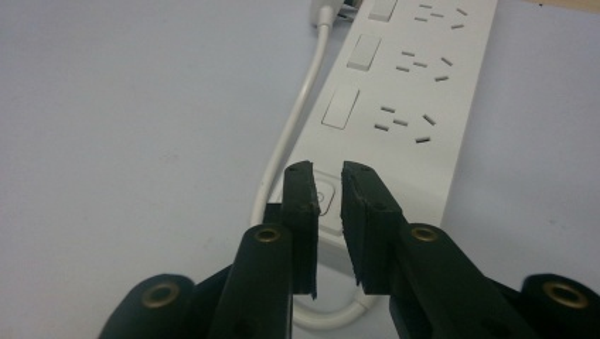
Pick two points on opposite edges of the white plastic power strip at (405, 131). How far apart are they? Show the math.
Real size ≈ 8.3 cm
Opposite edges: (312, 108), (459, 145)
Size in pixels = √((459 − 312)² + (145 − 108)²) = 152 px
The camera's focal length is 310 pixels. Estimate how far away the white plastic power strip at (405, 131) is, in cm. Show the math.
Distance from the camera = focal length × real size ÷ size in pixels = 310 × 8.3 ÷ 152 = 16.9 cm
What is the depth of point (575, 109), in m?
0.188
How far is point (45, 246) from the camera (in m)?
0.195
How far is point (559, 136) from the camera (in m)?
0.183
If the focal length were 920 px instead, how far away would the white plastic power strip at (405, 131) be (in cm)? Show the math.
Distance from the camera = focal length × real size ÷ size in pixels = 920 × 8.3 ÷ 152 = 50.2 cm
